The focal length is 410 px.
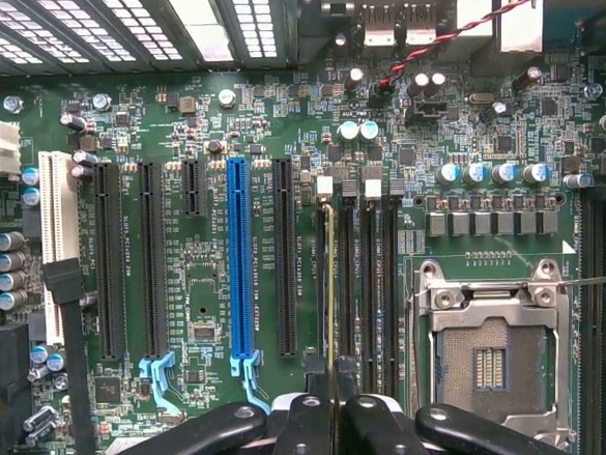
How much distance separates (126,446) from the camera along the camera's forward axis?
19.0 centimetres

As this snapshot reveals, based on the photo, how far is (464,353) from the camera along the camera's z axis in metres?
0.191

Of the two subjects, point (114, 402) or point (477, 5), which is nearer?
point (477, 5)

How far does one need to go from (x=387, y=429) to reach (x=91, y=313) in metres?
0.155

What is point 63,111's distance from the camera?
191 mm

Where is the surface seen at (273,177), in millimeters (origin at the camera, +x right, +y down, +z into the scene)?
(-13, -22, 185)

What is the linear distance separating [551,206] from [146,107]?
197 mm

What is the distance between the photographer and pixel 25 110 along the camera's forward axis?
0.191 meters

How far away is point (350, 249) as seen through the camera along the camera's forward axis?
191mm

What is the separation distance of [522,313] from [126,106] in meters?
0.209

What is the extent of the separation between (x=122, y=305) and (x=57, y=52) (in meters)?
0.113

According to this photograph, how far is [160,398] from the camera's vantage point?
180 mm

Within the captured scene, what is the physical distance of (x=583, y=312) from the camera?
0.634 feet

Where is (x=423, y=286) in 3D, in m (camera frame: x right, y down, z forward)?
(0.057, 0.028, 0.192)

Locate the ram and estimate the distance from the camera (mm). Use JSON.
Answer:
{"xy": [329, 288], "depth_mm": 174}

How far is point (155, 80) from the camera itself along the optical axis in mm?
191

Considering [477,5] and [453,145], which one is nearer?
[477,5]
